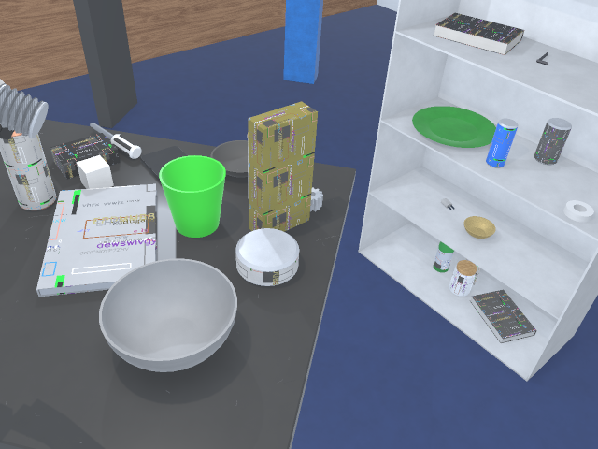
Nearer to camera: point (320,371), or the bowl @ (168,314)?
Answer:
the bowl @ (168,314)
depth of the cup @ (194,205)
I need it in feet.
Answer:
2.4 feet
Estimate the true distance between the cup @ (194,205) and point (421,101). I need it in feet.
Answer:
4.2 feet
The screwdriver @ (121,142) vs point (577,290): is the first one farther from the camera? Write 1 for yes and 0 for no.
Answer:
0
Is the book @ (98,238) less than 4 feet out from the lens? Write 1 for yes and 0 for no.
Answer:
1
